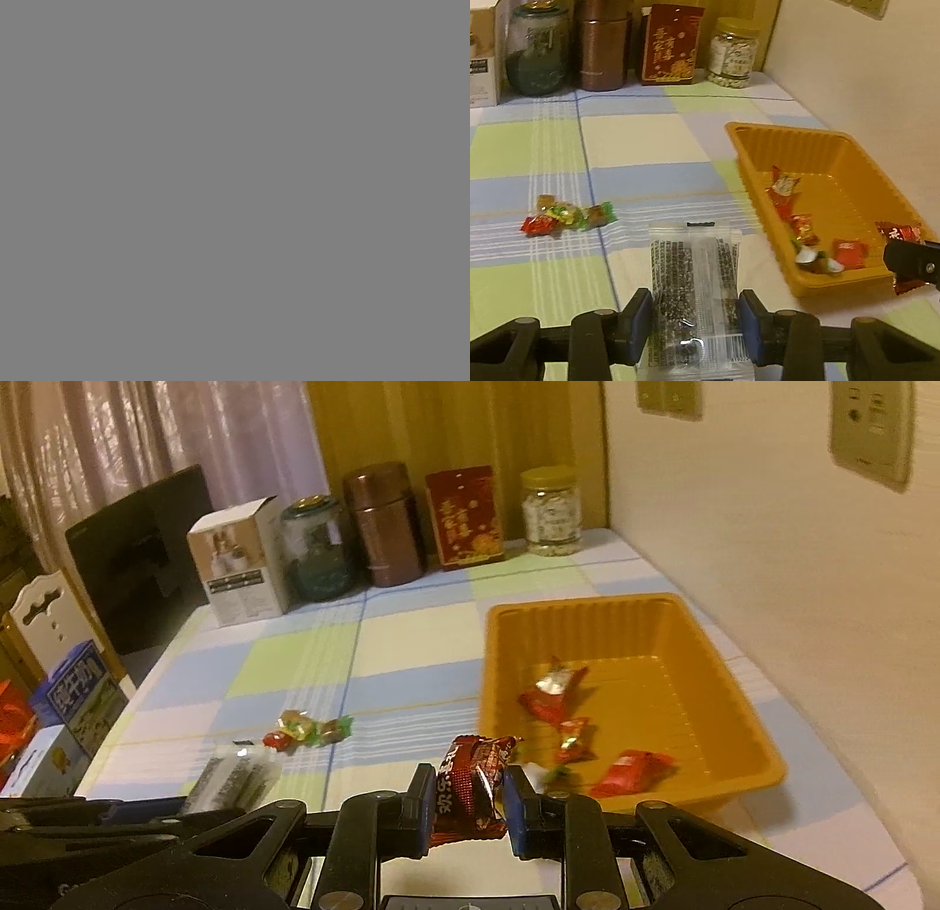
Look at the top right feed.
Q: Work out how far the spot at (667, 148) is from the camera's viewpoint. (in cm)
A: Depth: 52.4 centimetres.
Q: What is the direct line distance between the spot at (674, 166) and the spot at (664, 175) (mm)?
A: It's about 25 millimetres.
